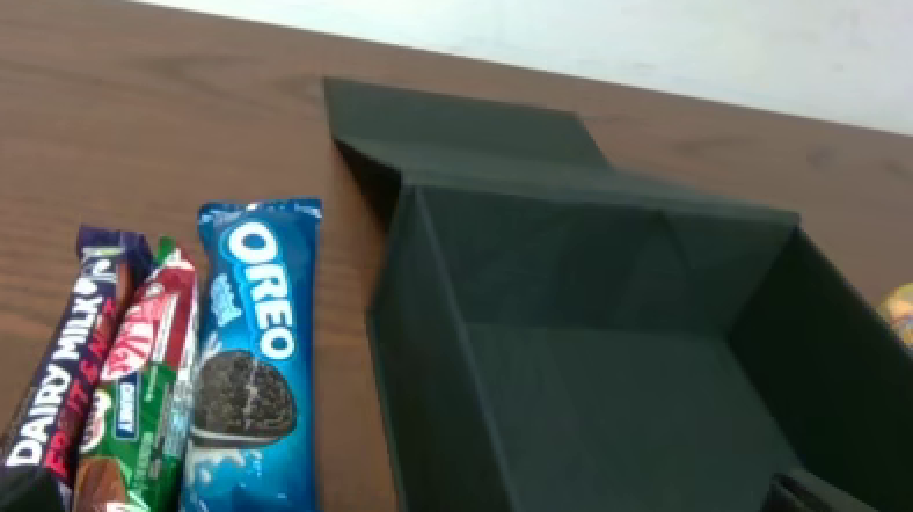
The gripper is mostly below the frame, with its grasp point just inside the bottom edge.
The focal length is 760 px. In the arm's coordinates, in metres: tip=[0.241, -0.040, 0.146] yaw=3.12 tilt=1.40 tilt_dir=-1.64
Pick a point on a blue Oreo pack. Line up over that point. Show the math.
Blue Oreo pack: at (246, 503)
Spot straight below the gripper: below the image
Gap right in the image ≈ -0.018 m
Gap up in the image ≈ 0.079 m
Image right, in the arm's axes = (cos(yaw), sin(yaw)) = (cos(3.12), sin(3.12)) = (-1.000, 0.022)
Image up, in the arm's axes = (-sin(yaw), cos(yaw)) = (-0.022, -1.000)
Move = gap right × image right + gap up × image up = -0.018 × (-1.000, 0.022) + 0.079 × (-0.022, -1.000) = (0.016, -0.079) m
Target = tip + move = (0.241, -0.040) + (0.016, -0.079) = (0.257, -0.119) m
Distance to move = √(0.016² + (-0.079)²) = 0.081 m
Lined up to begin with (within 0.02 m)? 0.081 ≥ 0.02, so no
